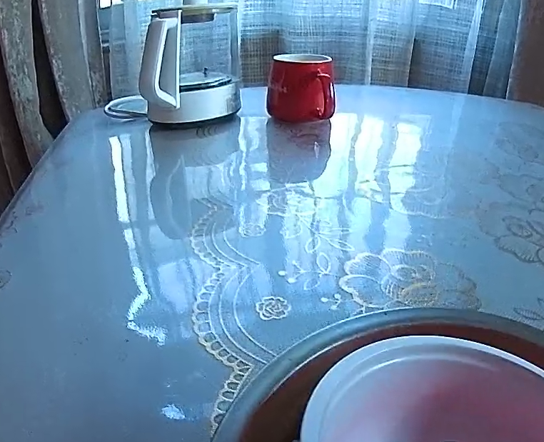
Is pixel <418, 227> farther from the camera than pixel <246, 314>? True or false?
True.
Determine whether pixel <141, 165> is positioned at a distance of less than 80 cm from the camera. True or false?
True.
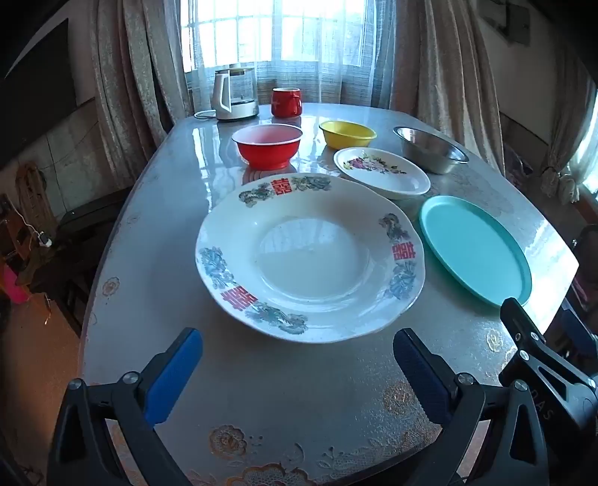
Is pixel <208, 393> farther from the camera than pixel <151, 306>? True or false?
False.
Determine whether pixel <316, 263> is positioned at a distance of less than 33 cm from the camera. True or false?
True.
